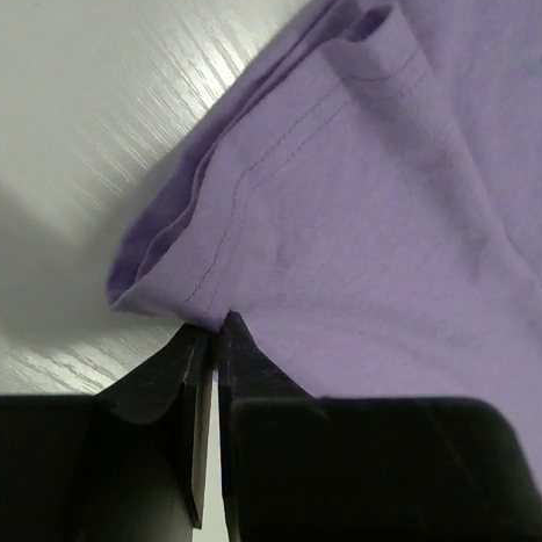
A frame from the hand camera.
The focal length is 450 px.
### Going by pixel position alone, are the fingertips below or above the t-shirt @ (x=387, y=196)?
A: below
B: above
A

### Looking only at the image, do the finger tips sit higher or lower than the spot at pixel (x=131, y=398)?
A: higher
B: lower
A

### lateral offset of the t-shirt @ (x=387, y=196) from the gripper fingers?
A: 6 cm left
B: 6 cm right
B

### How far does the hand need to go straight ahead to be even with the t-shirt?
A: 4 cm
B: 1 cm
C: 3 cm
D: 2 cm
A

